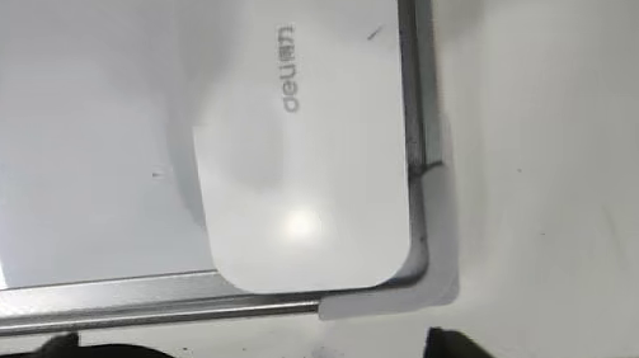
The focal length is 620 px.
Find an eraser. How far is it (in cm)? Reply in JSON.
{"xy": [305, 151], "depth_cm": 17.9}
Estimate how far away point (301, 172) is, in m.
0.181
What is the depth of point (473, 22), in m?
0.203
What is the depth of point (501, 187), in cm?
21.5
